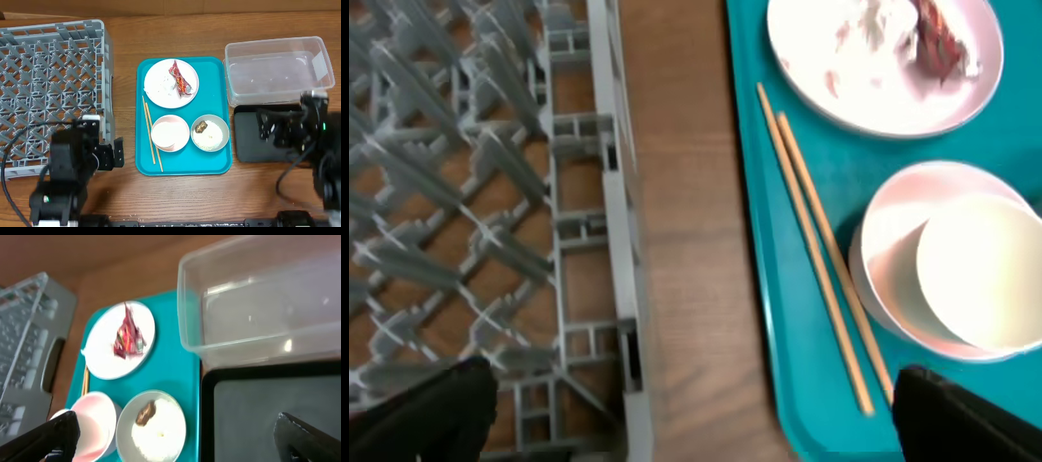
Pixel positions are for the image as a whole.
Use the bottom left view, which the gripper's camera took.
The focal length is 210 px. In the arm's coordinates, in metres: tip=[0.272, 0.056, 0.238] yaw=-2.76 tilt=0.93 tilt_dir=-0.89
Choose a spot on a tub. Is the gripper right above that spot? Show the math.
Tub: pixel (278, 298)
Where the gripper would land: (238, 438)
Offset right in the image ~ 0.097 m
Offset up in the image ~ 0.227 m
Image right, in the arm's axes = (cos(yaw), sin(yaw)) = (cos(-2.76), sin(-2.76)) = (-0.928, -0.372)
Image up, in the arm's axes = (-sin(yaw), cos(yaw)) = (0.372, -0.928)
Move = offset right * image right + offset up * image up = 0.097 * (-0.928, -0.372) + 0.227 * (0.372, -0.928) = (-0.006, -0.247) m
Goal = tip + move = (0.272, 0.056) + (-0.006, -0.247) = (0.266, -0.191) m
Distance to move = sqrt((-0.006)**2 + (-0.247)**2) = 0.247 m
Lined up (within 0.02 m)? 0.247 >= 0.02, so no
